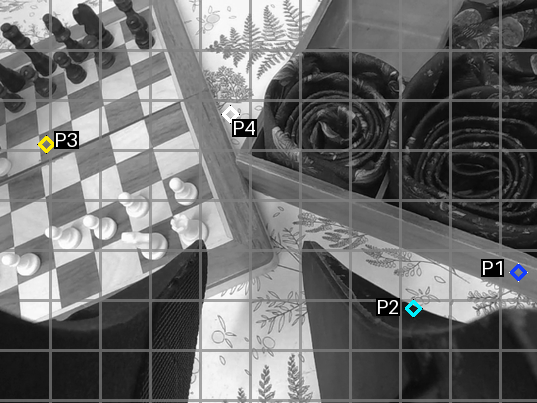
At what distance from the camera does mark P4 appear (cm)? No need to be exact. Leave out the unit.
30

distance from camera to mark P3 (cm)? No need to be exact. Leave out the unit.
29

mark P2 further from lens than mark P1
no

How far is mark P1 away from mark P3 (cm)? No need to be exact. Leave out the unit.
34

